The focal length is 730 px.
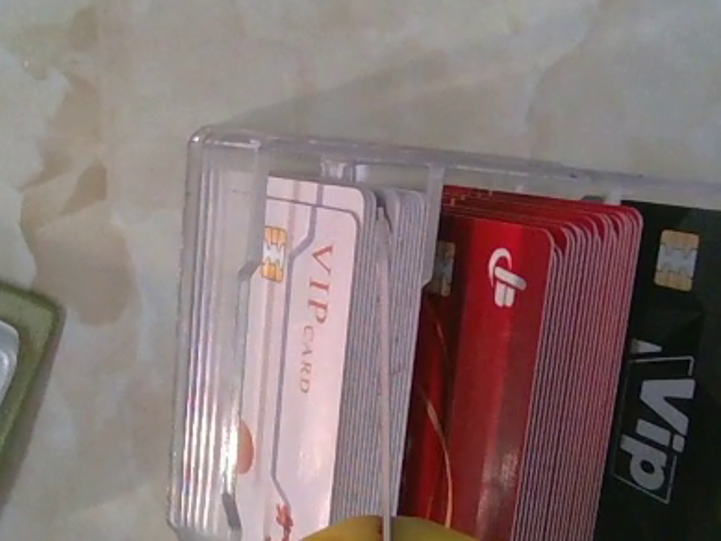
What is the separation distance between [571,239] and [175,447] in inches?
4.66

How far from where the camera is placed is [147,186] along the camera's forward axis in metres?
0.18

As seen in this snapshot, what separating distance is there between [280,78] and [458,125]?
4.6 cm

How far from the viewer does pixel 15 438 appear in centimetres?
18.6

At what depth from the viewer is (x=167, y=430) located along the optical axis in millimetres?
190

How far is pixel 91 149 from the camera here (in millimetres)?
177

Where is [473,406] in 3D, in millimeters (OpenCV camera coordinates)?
(22, 26, 138)

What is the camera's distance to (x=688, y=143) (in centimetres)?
19.4

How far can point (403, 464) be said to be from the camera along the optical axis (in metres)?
0.15

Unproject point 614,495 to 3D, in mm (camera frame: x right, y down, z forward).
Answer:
(52, 46, 146)

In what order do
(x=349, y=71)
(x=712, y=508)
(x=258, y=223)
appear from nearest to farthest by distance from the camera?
(x=712, y=508), (x=258, y=223), (x=349, y=71)

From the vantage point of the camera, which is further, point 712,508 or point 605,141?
point 605,141

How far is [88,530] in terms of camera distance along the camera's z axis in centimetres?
19.1

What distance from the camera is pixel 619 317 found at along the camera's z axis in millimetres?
130

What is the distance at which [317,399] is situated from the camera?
0.465 ft

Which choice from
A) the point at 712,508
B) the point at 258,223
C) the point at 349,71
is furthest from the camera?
the point at 349,71

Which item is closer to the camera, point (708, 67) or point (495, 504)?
point (495, 504)

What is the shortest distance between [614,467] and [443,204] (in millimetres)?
64

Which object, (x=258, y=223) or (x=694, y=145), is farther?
(x=694, y=145)

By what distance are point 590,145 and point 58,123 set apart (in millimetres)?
134

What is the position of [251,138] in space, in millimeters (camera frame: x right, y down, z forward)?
(-27, -32, 179)

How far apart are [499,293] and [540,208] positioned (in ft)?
0.06

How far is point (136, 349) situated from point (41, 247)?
3.4cm
